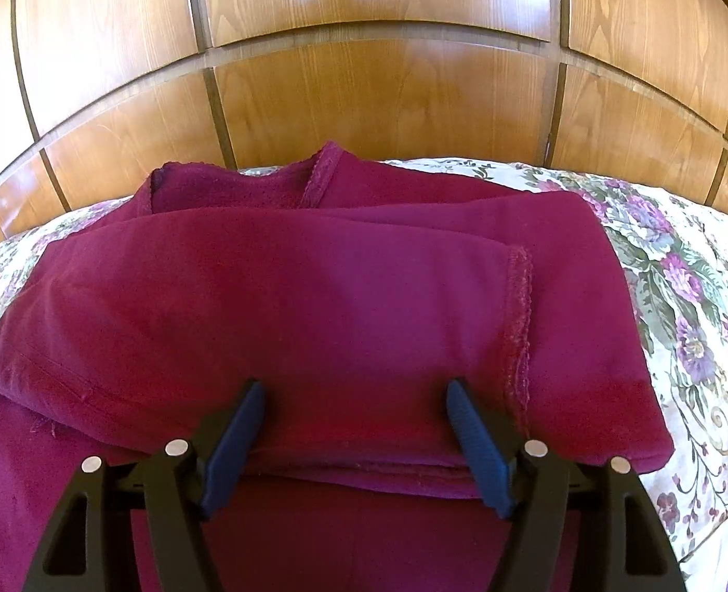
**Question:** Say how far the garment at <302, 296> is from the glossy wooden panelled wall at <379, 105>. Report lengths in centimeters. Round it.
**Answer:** 28 centimeters.

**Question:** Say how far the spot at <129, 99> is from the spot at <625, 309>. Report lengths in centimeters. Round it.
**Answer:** 53 centimeters.

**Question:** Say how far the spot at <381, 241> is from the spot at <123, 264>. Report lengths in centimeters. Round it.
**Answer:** 13 centimeters.

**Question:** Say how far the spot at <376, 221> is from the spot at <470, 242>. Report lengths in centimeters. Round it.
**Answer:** 4 centimeters.

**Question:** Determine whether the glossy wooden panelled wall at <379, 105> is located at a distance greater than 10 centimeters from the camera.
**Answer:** Yep.

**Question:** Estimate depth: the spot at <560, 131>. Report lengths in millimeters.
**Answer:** 295 millimeters.

